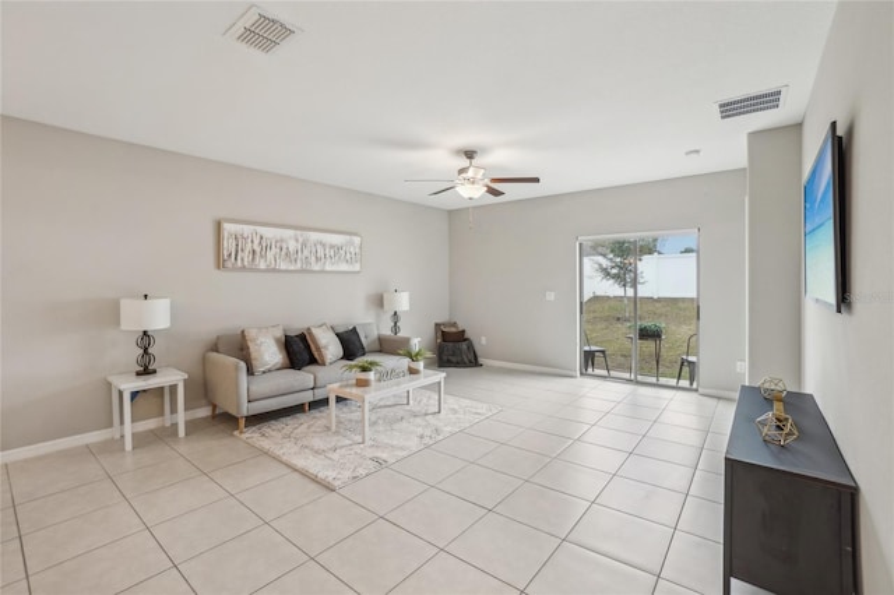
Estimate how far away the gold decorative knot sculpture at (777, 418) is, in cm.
209.0
